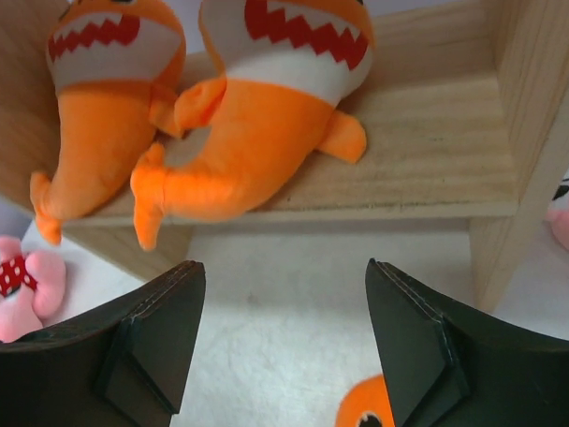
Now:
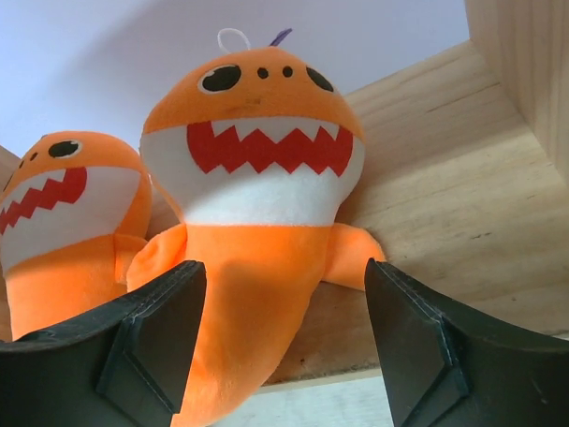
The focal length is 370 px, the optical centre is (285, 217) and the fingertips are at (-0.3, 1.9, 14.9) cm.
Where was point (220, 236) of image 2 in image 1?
[254, 90]
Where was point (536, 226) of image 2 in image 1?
[474, 139]
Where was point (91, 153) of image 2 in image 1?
[144, 6]
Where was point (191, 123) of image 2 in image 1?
out of view
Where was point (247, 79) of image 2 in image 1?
out of view
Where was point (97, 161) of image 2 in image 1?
[149, 15]
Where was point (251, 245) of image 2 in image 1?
[276, 101]
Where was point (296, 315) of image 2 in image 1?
[294, 162]
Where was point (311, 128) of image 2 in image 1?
[340, 26]
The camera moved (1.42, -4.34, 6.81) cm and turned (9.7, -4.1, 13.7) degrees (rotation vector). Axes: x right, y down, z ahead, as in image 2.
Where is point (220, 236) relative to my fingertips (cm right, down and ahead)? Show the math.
In image 1: (254, 90)
Lens distortion: small
Corrected for the turn = (254, 90) rotated by (-9.7, 4.1, -13.7) degrees = (260, 164)
Disparity in y = 164 − 236 = -72 px
Pixels from centre = 164 − 217 = -53 px
Depth = (focal length × move down − pixels from centre × move ahead) / disparity = (370 × (-4.34) − (-53) × 6.81) / (-72) = (-1605.8 − (-360.93)) / (-72) = -1244.87 / (-72) = 17.3 cm
Right of the camera = (x − centre x) × depth / focal length = (220 − 285) × 17.3 / 370 = -3.0 cm
Down from the camera = (y − centre y) × depth / focal length = (236 − 217) × 17.3 / 370 = 0.9 cm
Offset = (right, down, depth) − fingertips = (-3.0, 0.9, 17.3) − (-0.3, 1.9, 14.9) = (-2.7, -1.0, 2.4) cm
If I closed now, would that point be between the fingertips? no
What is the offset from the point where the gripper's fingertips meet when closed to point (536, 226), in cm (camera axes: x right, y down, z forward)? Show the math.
In image 1: (474, 139)
Lens distortion: small
Corrected for the turn = (474, 139) rotated by (-9.7, 4.1, -13.7) degrees = (485, 155)
Disparity in y = 155 − 226 = -71 px
Pixels from centre = 155 − 217 = -62 px
Depth = (focal length × move down − pixels from centre × move ahead) / disparity = (370 × (-4.34) − (-62) × 6.81) / (-71) = (-1605.8 − (-422.22)) / (-71) = -1183.58 / (-71) = 16.7 cm
Right of the camera ≈ 11.5 cm
Down from the camera ≈ 0.4 cm
Offset = (right, down, depth) − fingertips = (11.5, 0.4, 16.7) − (-0.3, 1.9, 14.9) = (11.8, -1.5, 1.8) cm
If I closed now, would that point be between the fingertips? no
